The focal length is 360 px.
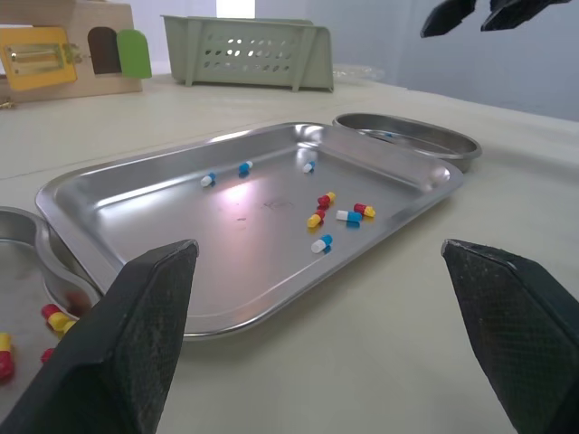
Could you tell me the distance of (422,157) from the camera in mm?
339

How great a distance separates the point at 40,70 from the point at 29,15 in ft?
0.23

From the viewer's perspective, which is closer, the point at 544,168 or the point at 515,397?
the point at 515,397

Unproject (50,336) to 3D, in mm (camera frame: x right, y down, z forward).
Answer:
(-109, 53, 155)

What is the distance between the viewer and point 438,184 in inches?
12.42

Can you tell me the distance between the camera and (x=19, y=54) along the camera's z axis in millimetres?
452

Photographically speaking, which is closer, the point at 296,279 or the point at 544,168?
the point at 296,279

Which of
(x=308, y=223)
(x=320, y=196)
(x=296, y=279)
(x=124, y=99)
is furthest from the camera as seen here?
(x=124, y=99)

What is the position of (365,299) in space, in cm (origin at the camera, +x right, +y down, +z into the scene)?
(3.9, 4.6, 20.0)

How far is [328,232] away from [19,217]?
197 millimetres

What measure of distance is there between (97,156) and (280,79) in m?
0.43

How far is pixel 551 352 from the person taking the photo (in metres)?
0.06

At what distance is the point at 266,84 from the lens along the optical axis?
2.248 feet

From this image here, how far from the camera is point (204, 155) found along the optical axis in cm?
33.0

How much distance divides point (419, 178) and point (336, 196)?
88 millimetres

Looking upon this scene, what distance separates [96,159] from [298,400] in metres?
0.31

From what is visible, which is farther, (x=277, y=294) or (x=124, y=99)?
(x=124, y=99)

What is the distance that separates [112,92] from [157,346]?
24.69 inches

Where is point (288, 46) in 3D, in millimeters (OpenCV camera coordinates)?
(-12, -315, 649)

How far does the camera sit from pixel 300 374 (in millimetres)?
156

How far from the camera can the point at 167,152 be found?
0.31 metres

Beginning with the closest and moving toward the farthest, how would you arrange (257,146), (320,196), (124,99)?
(320,196) → (257,146) → (124,99)

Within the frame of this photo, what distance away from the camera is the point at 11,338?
0.15 m
